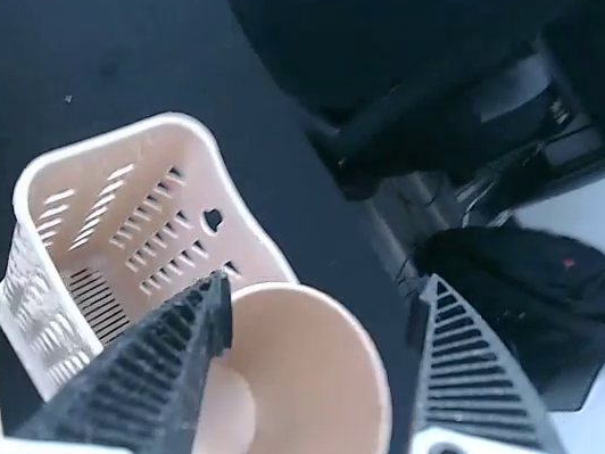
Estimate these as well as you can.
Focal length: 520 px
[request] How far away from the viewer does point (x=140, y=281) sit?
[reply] Approximately 32.2 cm
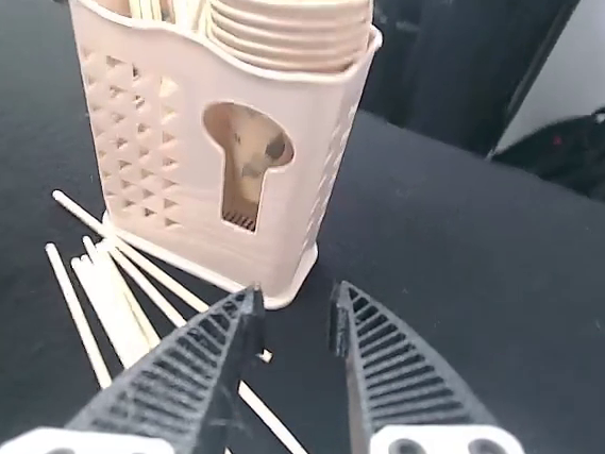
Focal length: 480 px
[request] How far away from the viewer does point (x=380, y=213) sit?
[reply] Approximately 39.3 cm
